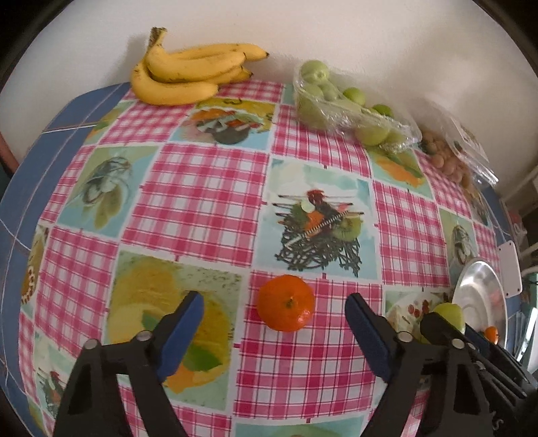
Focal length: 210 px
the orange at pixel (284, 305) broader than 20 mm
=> yes
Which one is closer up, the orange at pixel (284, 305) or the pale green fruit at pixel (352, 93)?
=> orange
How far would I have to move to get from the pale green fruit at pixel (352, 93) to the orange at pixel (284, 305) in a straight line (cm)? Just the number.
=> 31.0
